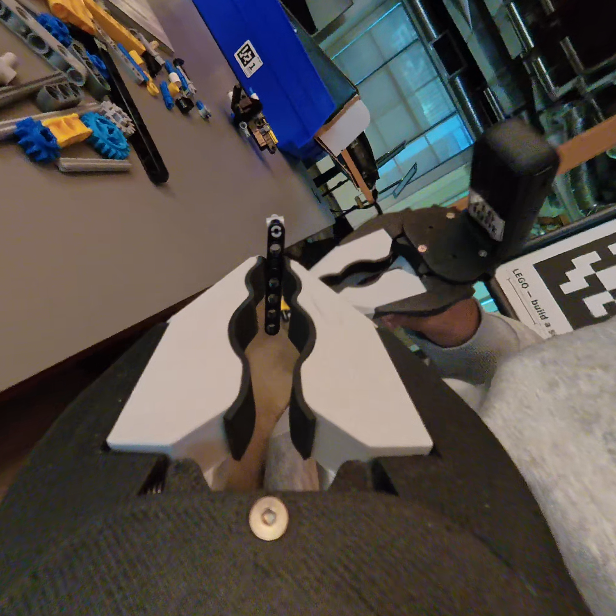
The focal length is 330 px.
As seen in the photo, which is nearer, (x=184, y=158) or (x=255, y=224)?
(x=184, y=158)

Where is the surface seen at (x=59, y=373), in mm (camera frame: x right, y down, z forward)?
(-74, 19, 92)

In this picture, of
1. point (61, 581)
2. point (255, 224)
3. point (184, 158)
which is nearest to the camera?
point (61, 581)

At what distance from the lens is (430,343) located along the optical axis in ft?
1.063

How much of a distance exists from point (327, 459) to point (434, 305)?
0.190 metres

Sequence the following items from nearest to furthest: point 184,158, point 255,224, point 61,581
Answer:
point 61,581 < point 184,158 < point 255,224

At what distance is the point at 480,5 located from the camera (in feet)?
13.572

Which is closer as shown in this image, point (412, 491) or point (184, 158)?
point (412, 491)

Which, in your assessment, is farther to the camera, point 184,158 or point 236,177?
point 236,177

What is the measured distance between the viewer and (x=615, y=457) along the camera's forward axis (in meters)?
0.171

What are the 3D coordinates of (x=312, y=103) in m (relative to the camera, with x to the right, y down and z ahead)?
(0.005, -0.299, 0.471)

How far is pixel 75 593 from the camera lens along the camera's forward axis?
0.136 ft

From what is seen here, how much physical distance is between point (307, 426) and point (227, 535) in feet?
0.092

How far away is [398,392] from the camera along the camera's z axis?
79 mm

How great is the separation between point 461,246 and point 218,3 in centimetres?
50.6

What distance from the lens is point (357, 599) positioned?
0.148 feet

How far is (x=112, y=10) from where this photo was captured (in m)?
0.203

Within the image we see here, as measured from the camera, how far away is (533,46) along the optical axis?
3551mm

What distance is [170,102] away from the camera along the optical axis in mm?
213

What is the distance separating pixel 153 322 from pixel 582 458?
20.8 centimetres

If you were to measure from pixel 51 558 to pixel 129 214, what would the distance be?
125 mm

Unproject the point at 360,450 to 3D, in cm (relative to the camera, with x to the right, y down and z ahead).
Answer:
(1.0, 2.7, 6.7)
